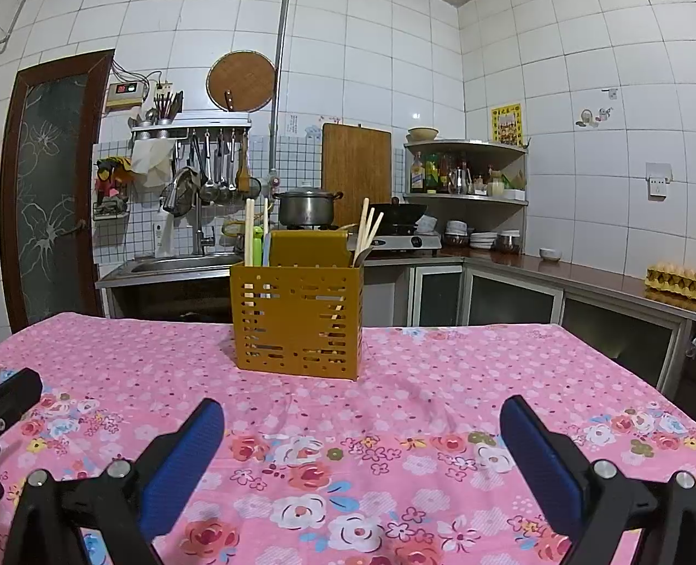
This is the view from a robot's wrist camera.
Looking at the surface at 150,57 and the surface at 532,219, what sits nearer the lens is the surface at 150,57.
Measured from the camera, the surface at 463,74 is 2.04 m away.
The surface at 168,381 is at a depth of 0.34 m.
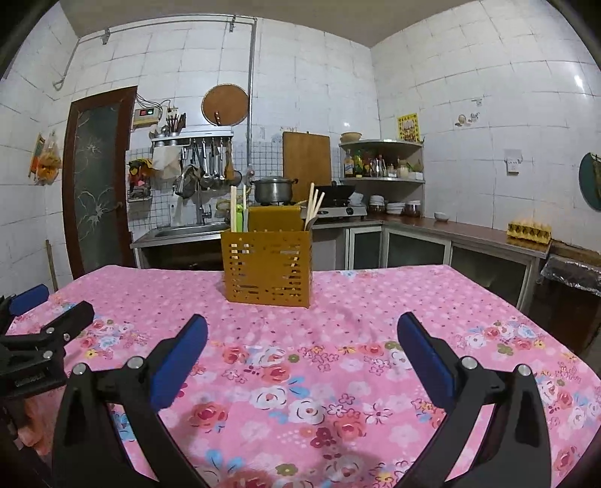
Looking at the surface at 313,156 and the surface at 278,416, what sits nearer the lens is the surface at 278,416.
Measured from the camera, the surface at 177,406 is 0.16 m away.
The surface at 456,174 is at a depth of 1.43 m.
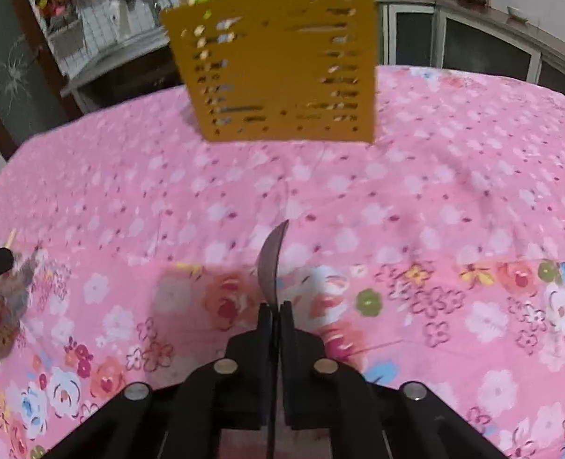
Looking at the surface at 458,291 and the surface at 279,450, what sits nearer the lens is the surface at 279,450.
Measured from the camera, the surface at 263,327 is 0.10 m away.
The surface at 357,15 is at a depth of 0.14 m.
